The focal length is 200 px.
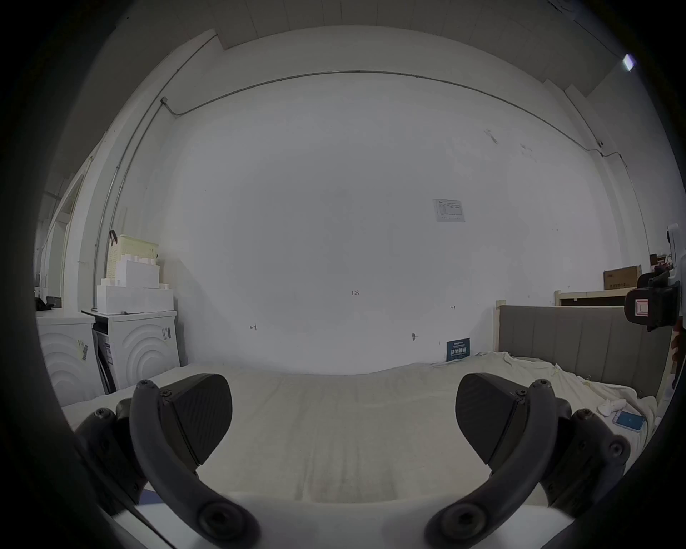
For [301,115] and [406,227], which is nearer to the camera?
[406,227]

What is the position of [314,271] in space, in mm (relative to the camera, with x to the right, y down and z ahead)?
(-174, -23, 1189)

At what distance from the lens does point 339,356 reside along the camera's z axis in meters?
1.134

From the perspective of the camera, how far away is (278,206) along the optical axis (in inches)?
48.59

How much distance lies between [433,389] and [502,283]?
37.34 inches

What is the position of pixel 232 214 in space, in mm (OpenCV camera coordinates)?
(-774, -422, 1240)

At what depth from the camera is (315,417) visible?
60.1 centimetres

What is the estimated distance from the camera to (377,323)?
1152 millimetres

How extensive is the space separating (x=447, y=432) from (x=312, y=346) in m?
0.869

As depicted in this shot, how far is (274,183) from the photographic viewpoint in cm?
125.1

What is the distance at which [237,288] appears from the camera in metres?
1.192

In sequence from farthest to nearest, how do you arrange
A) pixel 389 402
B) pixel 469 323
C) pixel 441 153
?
pixel 441 153
pixel 469 323
pixel 389 402

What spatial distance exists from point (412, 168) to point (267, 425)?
1.620 m

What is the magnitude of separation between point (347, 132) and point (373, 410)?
1707 millimetres

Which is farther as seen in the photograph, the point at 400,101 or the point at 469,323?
the point at 400,101

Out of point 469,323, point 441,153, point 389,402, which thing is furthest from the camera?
point 441,153

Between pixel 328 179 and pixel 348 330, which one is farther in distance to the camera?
pixel 328 179

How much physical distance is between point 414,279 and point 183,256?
1661 millimetres

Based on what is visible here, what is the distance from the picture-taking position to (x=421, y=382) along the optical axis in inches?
32.33

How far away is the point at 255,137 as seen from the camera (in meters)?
1.300

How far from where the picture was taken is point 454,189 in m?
1.226

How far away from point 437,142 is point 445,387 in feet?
5.451

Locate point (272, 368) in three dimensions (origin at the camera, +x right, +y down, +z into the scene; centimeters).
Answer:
(-44.6, 58.5, 113.4)
